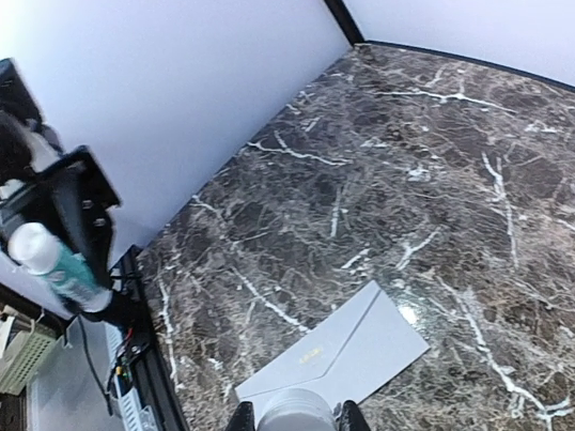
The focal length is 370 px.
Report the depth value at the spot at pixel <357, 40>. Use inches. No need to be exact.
Approx. 32in.
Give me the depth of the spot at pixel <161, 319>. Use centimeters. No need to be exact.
Approx. 59cm.
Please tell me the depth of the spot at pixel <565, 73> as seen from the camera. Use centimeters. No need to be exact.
Approx. 41cm.
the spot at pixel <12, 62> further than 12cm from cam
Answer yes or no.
Yes.
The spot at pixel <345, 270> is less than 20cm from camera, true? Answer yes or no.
No.
